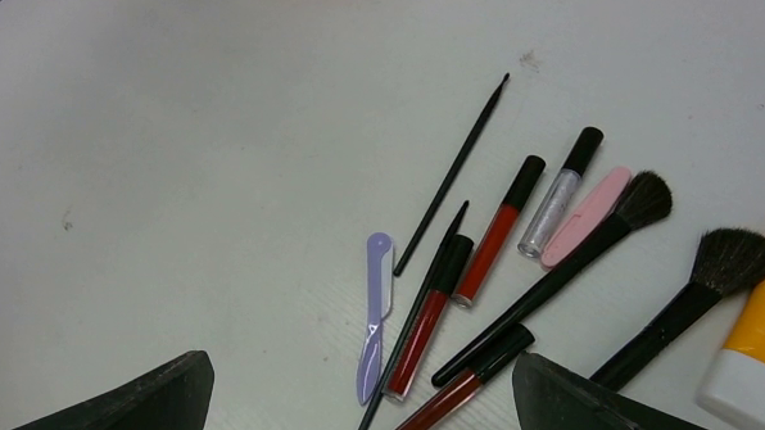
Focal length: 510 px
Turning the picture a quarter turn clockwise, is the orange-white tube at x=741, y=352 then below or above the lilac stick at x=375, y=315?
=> below
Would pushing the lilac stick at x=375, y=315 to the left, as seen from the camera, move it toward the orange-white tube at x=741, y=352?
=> no
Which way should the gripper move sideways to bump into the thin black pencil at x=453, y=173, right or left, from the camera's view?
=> right
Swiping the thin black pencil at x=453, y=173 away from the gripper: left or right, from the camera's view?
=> right
